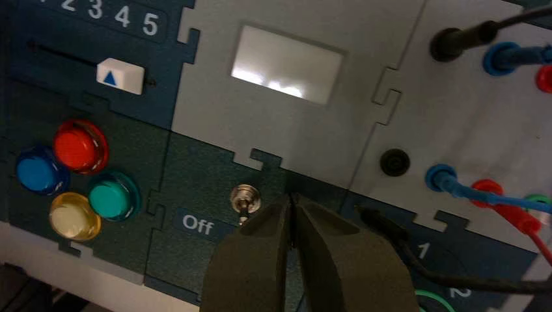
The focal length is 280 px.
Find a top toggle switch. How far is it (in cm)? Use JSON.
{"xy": [245, 197], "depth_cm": 15.3}
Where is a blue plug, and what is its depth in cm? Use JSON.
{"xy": [455, 187], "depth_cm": 11.9}
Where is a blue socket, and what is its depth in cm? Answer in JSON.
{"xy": [441, 174], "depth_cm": 13.3}
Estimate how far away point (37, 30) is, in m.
0.149
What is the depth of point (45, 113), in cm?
16.2
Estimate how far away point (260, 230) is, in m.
0.093
